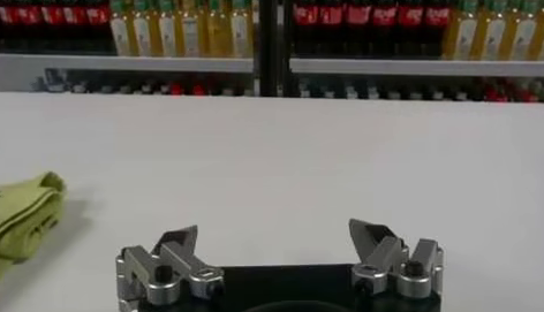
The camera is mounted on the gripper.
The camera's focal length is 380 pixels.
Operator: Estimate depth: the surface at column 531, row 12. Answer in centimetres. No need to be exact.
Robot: 98 cm.
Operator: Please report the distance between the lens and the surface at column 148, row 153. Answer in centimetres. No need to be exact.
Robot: 46 cm.
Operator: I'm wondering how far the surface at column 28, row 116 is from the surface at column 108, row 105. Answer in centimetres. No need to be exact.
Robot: 12 cm.
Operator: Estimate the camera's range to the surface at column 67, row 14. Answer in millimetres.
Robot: 1093 mm.
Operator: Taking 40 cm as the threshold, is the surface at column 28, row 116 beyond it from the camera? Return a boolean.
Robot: True
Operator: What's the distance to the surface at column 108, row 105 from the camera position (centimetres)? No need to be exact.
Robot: 60 cm.
